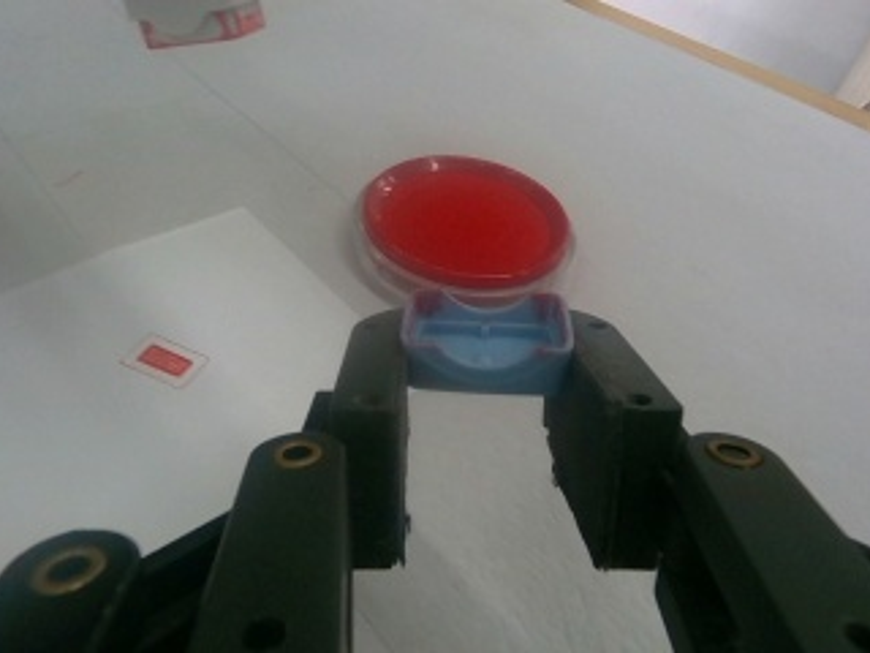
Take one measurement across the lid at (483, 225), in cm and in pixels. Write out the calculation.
Actual span ≈ 7.3 cm
Edge pixels: (365, 209), (570, 238)
Span in pixels = √((570 - 365)² + (238 - 209)²) = 207 px
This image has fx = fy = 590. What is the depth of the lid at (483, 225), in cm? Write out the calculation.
Depth = focal length × actual span / span in pixels = 590 × 7.3 / 207 = 20.8 cm
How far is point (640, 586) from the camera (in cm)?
14.0
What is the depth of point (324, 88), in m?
0.301
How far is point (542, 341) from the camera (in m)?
0.085
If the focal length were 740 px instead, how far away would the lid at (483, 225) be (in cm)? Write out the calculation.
Depth = focal length × actual span / span in pixels = 740 × 7.3 / 207 = 26.1 cm
